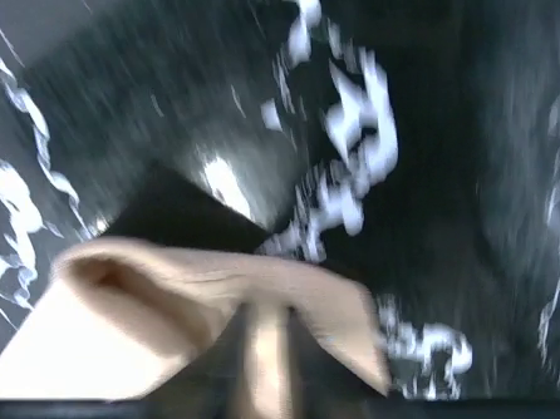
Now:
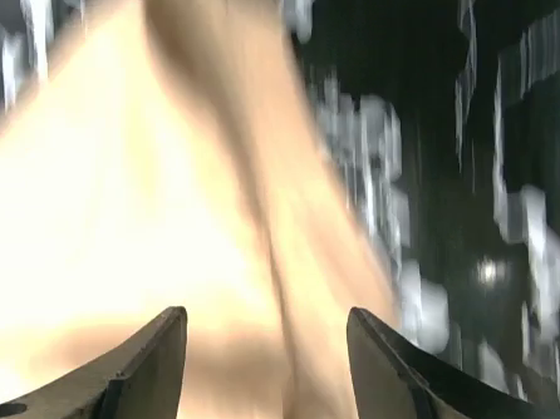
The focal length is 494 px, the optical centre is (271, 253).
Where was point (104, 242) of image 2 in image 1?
out of view
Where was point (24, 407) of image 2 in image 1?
on the gripper
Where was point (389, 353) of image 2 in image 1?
on the gripper
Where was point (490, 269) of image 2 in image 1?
out of view
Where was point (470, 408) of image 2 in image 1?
on the gripper
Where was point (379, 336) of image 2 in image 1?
on the gripper
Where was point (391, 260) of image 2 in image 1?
out of view
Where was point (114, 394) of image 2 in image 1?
on the gripper
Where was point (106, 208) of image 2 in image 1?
out of view
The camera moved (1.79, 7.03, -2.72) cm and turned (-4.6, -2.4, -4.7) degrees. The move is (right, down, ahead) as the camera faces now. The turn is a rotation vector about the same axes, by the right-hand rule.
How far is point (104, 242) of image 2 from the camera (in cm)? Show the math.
In image 1: out of view, so can't triangulate
Depth ≈ 24.3 cm
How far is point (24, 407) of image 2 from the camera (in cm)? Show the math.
In image 1: it moves with the camera, so can't triangulate
Depth ≈ 7.5 cm
